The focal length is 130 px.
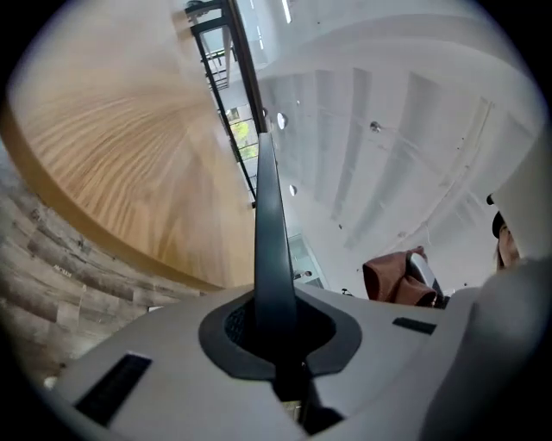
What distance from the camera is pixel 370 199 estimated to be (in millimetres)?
3248

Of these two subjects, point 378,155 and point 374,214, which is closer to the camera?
point 378,155

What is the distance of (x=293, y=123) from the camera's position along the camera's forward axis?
212.39 inches

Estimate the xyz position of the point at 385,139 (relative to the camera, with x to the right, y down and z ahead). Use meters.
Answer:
(2.412, -1.736, 2.079)

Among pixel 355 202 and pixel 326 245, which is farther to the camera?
pixel 326 245

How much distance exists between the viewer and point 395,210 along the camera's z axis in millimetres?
2476

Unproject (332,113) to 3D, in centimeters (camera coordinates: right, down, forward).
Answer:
(177.5, -326.7, 321.5)

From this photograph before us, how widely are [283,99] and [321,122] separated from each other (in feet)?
9.74

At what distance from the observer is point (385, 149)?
7.283 ft

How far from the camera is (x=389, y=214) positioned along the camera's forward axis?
8.848ft

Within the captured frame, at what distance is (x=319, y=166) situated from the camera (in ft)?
17.06

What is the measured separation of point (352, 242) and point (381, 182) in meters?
2.87

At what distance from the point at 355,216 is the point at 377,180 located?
1668 mm

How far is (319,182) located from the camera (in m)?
5.73

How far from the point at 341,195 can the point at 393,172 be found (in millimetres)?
2372

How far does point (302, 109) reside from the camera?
4381 millimetres

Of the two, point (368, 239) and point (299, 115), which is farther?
point (299, 115)
